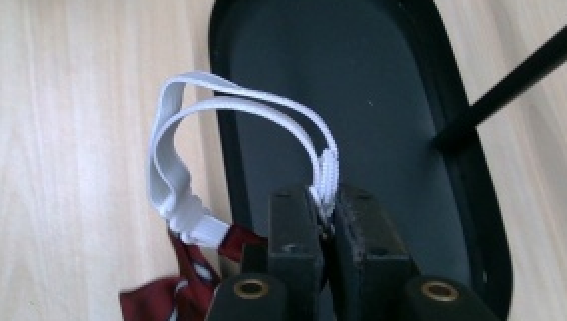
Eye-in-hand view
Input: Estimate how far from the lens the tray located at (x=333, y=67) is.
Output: 308mm
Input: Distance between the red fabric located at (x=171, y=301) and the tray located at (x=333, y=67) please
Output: 187mm
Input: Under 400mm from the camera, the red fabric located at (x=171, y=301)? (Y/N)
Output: Y
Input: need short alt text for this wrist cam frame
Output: Gripper pinching a looped band above a table
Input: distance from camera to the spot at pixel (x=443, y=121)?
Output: 298mm
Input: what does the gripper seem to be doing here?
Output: holding up an item by its strap
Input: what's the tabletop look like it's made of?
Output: light wood or wood-look laminate
